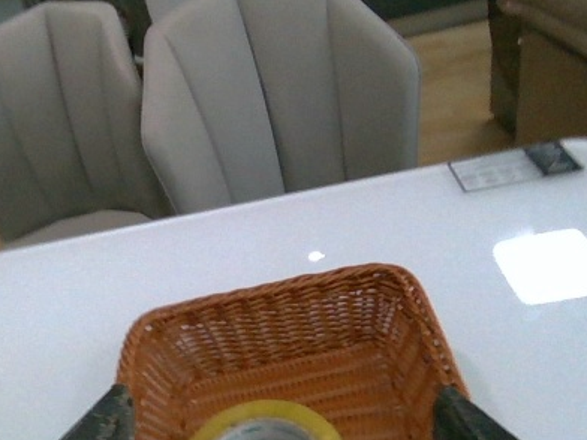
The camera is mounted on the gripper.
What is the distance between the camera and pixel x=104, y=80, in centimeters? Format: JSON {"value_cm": 122.7}
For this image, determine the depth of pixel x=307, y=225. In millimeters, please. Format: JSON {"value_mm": 722}
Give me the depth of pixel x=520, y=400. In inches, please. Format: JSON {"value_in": 18.2}
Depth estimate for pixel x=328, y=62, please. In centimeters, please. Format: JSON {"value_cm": 107.3}
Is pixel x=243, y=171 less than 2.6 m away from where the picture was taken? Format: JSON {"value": true}
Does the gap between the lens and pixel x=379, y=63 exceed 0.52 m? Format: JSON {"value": true}
